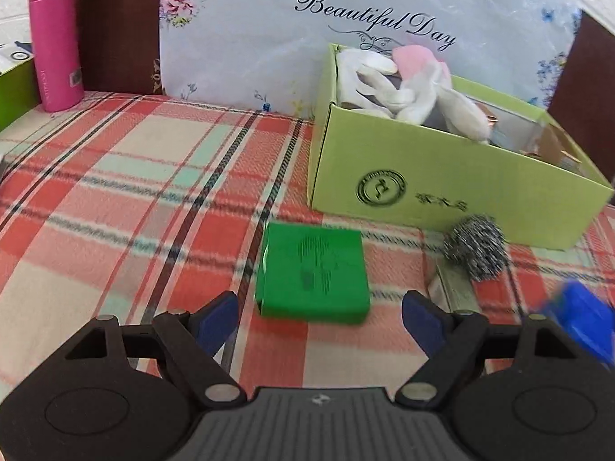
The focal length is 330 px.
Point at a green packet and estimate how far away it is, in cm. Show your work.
Position in the image: (310, 272)
Edge pixels: (258, 268), (366, 277)
Apparent size = √((366 − 258)² + (277 − 268)²) = 108 px
True size ≈ 6.3 cm
Depth = focal length × true size ÷ apparent size = 330 × 6.3 ÷ 108 = 19.2 cm
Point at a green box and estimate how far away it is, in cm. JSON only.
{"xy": [377, 169], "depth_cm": 22.1}
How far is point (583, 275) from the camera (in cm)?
26.2
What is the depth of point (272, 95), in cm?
36.7
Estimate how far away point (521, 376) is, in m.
0.057
